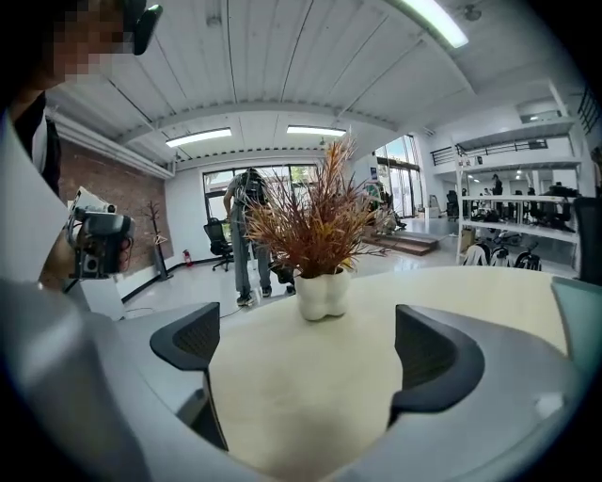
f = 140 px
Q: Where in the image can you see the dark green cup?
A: I can't find the dark green cup in this picture.
Q: Determine whether the point at (236, 234) is positioned at a distance of less than 2 metres from the camera. Answer yes or no.
A: yes
Q: How far does the point at (189, 205) sit from the point at (182, 173)? Roughly is fine.
A: 1.0 metres
Q: Point to the white lumpy pot.
A: (322, 294)
